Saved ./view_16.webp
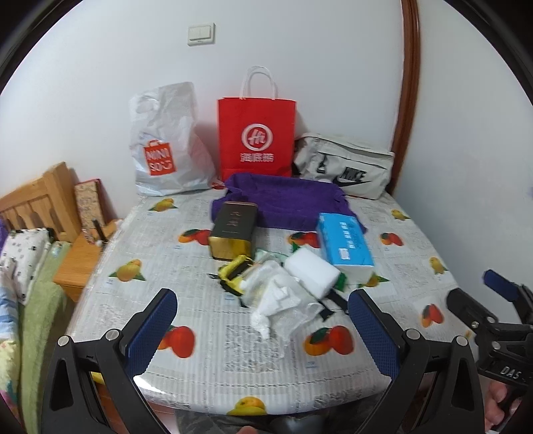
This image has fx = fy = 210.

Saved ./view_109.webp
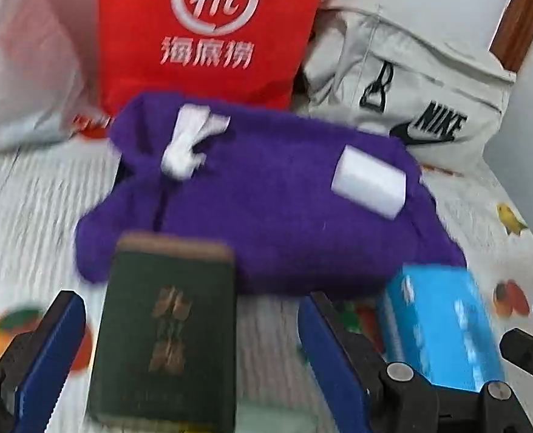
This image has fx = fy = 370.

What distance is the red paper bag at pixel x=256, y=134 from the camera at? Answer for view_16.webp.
The distance from the camera to the red paper bag at pixel x=256, y=134 is 55.2 cm.
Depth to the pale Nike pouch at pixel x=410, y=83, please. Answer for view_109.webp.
Measured from the camera, the pale Nike pouch at pixel x=410, y=83 is 41.4 cm away.
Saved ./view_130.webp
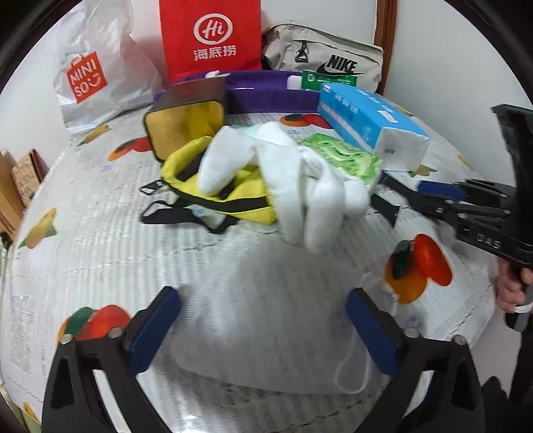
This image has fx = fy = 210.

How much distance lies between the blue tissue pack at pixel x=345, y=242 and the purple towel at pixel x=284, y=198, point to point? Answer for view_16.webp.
Measured point to point, the blue tissue pack at pixel x=345, y=242 and the purple towel at pixel x=284, y=198 are 26.4 cm apart.
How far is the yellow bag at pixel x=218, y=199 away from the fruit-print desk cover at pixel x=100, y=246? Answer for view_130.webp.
Between the yellow bag at pixel x=218, y=199 and the fruit-print desk cover at pixel x=100, y=246, the distance is 10.8 cm.
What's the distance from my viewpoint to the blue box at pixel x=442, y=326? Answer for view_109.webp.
The distance between the lens and the blue box at pixel x=442, y=326 is 25.9 cm.
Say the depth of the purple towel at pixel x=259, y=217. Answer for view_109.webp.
From where the picture was taken, the purple towel at pixel x=259, y=217 is about 34.4 cm away.
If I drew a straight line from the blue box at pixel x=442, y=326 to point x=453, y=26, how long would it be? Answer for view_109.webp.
A straight line from the blue box at pixel x=442, y=326 to point x=453, y=26 would be 55.9 cm long.
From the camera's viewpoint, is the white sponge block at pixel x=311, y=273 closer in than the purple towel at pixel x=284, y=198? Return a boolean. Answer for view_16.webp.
true
